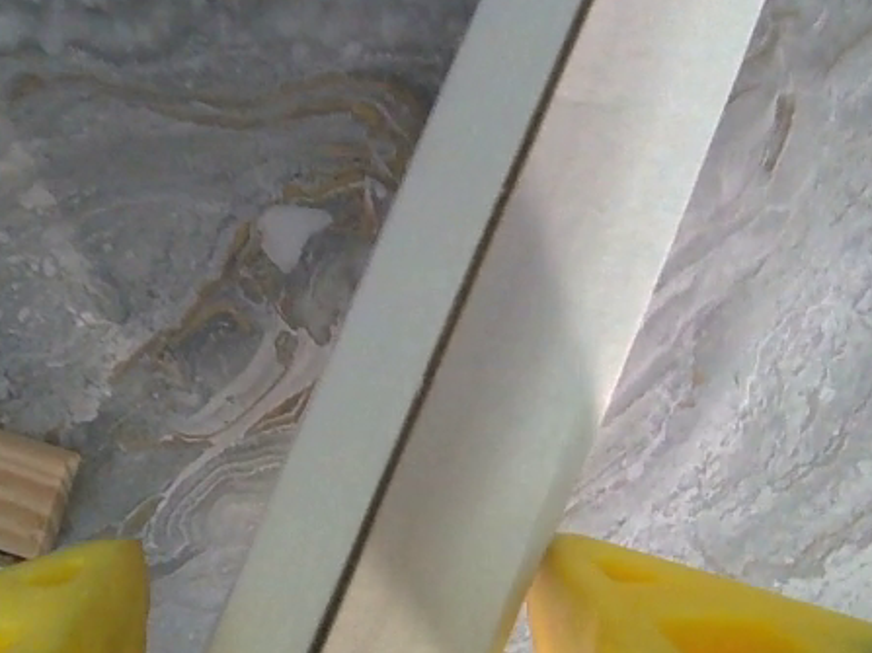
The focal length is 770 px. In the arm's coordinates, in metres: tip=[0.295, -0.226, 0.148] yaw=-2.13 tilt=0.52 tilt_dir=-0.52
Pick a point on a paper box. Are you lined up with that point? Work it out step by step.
Paper box: at (510, 291)
Where the gripper would land: (334, 579)
Error right in the image: about 0.021 m
Error up in the image: about 0.034 m
Image right, in the arm's axes = (cos(yaw), sin(yaw)) = (cos(-2.13), sin(-2.13)) = (-0.531, -0.848)
Image up, in the arm's axes = (-sin(yaw), cos(yaw)) = (0.848, -0.531)
Move = error right * image right + error up * image up = 0.021 * (-0.531, -0.848) + 0.034 * (0.848, -0.531) = (0.018, -0.036) m
New position = tip + move = (0.295, -0.226) + (0.018, -0.036) = (0.313, -0.262) m
Length of the move = sqrt(0.018^2 + (-0.036)^2) = 0.040 m
Lined up (within 0.02 m)? 0.040 >= 0.02, so no
